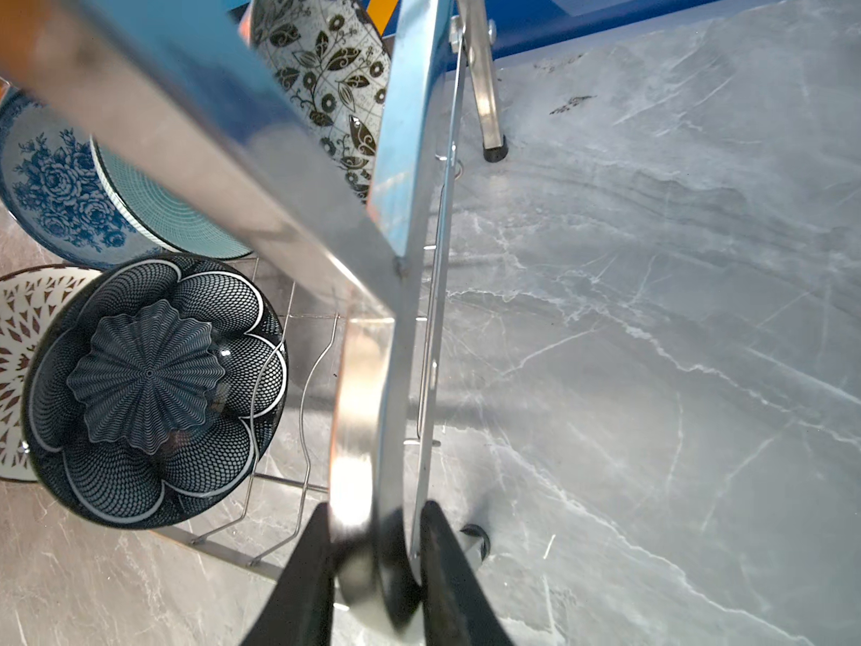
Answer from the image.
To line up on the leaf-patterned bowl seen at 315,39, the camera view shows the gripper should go up.
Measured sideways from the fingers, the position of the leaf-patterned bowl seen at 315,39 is 34 mm left.
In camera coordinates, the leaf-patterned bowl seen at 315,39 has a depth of 188 mm.
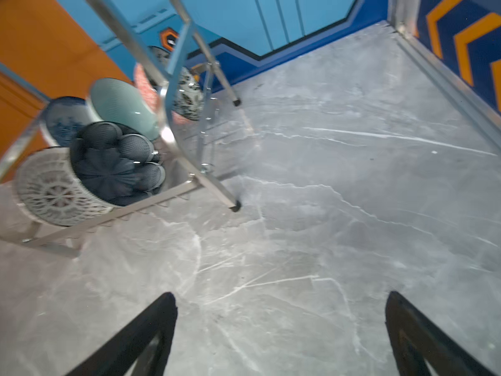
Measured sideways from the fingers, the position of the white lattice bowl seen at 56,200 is 301 mm left.
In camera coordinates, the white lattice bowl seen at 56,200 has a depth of 280 mm.
